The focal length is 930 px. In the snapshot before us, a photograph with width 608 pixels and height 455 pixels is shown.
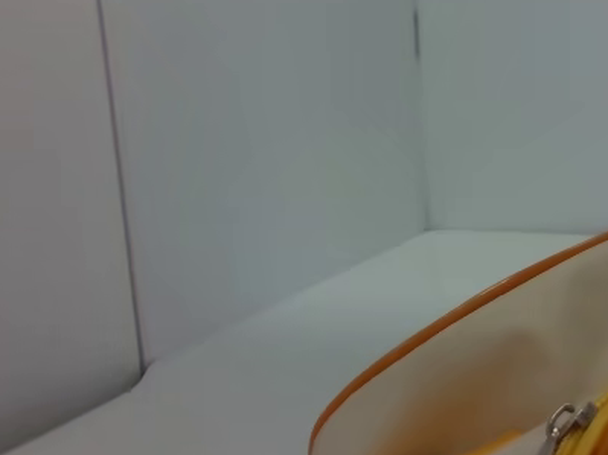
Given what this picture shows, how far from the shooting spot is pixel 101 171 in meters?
0.527

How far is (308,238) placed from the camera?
28.05 inches

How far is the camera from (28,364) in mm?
488

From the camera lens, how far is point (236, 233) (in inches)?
25.10

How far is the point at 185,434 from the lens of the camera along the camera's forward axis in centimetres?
46.7

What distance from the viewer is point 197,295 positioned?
60.3 centimetres

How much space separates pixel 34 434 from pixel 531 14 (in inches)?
21.25

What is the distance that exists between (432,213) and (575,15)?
22.7 cm

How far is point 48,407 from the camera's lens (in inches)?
19.66

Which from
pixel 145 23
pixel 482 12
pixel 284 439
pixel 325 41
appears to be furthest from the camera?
pixel 482 12

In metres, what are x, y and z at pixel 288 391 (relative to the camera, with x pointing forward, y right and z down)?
(0.510, -0.008, 0.089)

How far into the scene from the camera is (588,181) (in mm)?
808

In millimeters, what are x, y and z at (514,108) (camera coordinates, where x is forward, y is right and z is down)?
(826, 188, -107)

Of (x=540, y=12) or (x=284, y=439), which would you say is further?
(x=540, y=12)

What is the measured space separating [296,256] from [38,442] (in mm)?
272

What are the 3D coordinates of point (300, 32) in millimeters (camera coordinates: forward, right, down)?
(696, -2, -148)

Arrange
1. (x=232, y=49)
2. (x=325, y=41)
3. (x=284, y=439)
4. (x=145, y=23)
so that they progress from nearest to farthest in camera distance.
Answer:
(x=284, y=439), (x=145, y=23), (x=232, y=49), (x=325, y=41)

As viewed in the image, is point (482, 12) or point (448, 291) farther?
point (482, 12)

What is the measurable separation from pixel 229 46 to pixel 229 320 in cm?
18.6

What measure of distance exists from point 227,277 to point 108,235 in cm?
11.7

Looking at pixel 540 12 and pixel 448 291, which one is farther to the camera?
pixel 540 12

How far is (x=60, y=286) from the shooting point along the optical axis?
0.504 metres

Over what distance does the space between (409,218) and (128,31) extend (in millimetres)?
386
